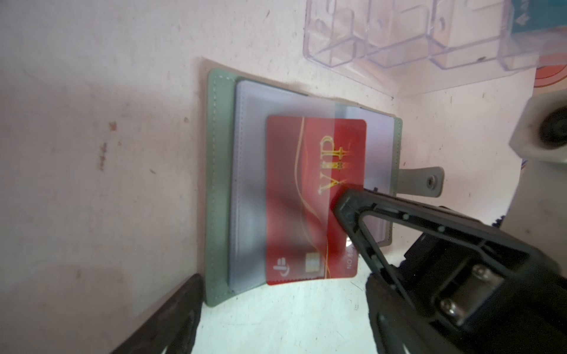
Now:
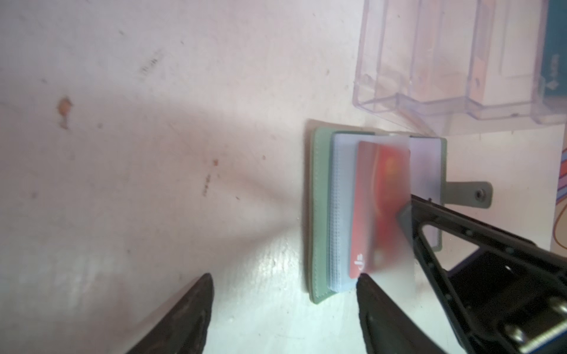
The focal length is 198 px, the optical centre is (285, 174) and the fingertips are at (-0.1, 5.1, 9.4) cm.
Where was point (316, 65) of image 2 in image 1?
[252, 3]
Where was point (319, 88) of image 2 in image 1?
[258, 34]
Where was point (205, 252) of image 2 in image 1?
[113, 240]
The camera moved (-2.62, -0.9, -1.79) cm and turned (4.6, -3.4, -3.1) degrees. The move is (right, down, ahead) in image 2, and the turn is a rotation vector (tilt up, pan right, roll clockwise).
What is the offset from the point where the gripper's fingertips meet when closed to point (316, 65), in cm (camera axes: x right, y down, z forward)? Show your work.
Match in image 1: (252, 3)
Lens distortion: small
Corrected for the turn = (252, 3) rotated by (-4.6, 3.4, 3.1) degrees = (274, 29)
Disparity in x = 274 - 316 = -42 px
Pixels from centre = 274 - 285 = -11 px
Depth = (focal length × move right - pixels from centre × move ahead) / disparity = (198 × (-2.62) - (-11) × (-1.79)) / (-42) = (-518.76 - 19.69) / (-42) = -538.45 / (-42) = 12.8 cm
Right of the camera ≈ 2.0 cm
Down from the camera ≈ -6.6 cm
Offset = (right, down, depth) - fingertips = (2.0, -6.6, 12.8) - (-0.1, 5.1, 9.4) = (2.1, -11.7, 3.4) cm
Is that point where the fingertips would close? no
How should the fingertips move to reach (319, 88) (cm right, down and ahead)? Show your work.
Match in image 1: (258, 34)
Lens distortion: small
Corrected for the turn = (258, 34) rotated by (-4.6, 3.4, 3.1) degrees = (278, 56)
Disparity in x = 278 - 319 = -41 px
Pixels from centre = 278 - 285 = -7 px
Depth = (focal length × move right - pixels from centre × move ahead) / disparity = (198 × (-2.62) - (-7) × (-1.79)) / (-41) = (-518.76 - 12.53) / (-41) = -531.29 / (-41) = 13.0 cm
Right of the camera ≈ 2.3 cm
Down from the camera ≈ -5.2 cm
Offset = (right, down, depth) - fingertips = (2.3, -5.2, 13.0) - (-0.1, 5.1, 9.4) = (2.4, -10.3, 3.6) cm
Is that point where the fingertips would close? no
